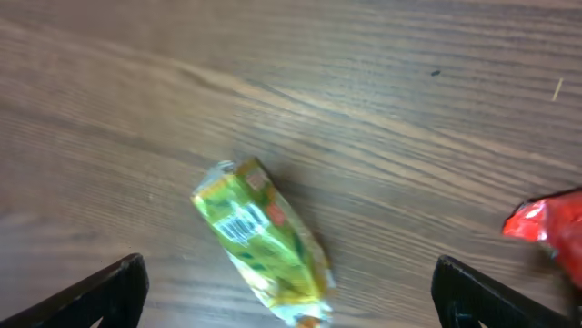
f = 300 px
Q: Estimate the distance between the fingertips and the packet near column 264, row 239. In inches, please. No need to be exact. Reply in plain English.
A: The distance separating the packet near column 264, row 239 from the fingertips is 4 in.
